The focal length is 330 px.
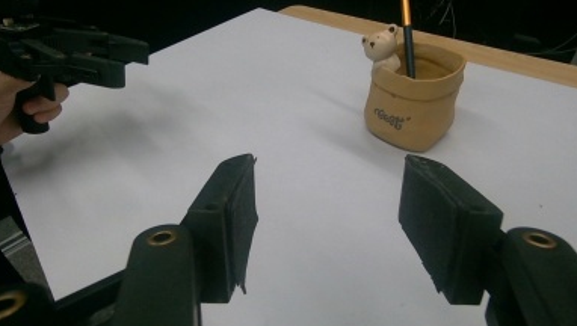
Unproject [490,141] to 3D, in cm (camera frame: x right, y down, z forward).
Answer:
(19.2, -2.1, 30.4)

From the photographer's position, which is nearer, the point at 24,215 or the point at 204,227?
the point at 204,227

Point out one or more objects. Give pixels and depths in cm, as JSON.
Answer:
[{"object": "pot", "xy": [391, 118], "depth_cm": 29.4}, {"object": "dark pencil", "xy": [407, 26], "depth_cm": 30.1}]

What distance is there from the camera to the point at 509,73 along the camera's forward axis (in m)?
0.385

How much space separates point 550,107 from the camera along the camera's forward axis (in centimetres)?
32.8

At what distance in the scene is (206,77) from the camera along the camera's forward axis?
483 mm

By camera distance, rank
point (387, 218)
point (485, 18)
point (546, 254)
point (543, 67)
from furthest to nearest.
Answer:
point (485, 18)
point (543, 67)
point (387, 218)
point (546, 254)

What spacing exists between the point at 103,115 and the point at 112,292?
0.437 meters

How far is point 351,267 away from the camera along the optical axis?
0.763 feet

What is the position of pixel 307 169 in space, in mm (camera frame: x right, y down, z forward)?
(18, 7, 313)

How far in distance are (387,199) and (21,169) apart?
15.46 inches

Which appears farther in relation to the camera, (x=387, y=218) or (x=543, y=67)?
(x=543, y=67)

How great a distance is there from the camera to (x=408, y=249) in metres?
0.236

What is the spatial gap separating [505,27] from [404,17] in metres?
1.605

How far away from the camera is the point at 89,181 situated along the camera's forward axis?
344mm

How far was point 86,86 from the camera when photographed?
506 mm

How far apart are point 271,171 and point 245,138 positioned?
0.213 ft

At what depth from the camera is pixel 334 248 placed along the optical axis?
24.6 centimetres
